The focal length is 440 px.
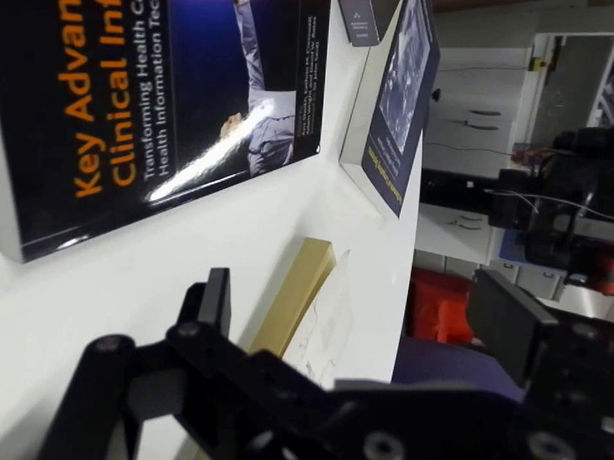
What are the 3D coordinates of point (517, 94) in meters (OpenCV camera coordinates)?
(1.292, -0.838, 2.865)

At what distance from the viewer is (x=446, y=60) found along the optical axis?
2912mm

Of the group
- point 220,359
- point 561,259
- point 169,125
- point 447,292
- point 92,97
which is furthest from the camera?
point 447,292

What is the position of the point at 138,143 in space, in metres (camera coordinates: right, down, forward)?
(-0.067, -0.035, 0.169)

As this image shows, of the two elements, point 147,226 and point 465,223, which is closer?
point 147,226

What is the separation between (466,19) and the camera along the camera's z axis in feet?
10.06

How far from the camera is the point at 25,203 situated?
132 millimetres

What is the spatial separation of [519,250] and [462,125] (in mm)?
1274

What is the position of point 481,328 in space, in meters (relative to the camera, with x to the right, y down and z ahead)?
(0.060, 0.034, 0.158)

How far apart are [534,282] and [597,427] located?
175.53 inches

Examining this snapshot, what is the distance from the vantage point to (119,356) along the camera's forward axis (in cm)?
9.8

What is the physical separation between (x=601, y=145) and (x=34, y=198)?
2.57 metres

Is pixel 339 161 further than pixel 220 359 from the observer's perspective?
Yes

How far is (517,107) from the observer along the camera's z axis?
2.90 meters

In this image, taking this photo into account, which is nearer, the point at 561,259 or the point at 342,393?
the point at 342,393

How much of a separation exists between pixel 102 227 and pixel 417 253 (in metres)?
4.41

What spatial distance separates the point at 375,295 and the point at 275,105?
414mm

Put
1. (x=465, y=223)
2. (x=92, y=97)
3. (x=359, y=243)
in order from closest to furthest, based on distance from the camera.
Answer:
1. (x=92, y=97)
2. (x=359, y=243)
3. (x=465, y=223)

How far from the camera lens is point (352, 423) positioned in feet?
0.26

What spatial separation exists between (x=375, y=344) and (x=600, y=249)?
2.20 metres

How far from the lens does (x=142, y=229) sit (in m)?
0.20

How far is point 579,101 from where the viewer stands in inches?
123.23

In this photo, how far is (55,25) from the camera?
0.423ft
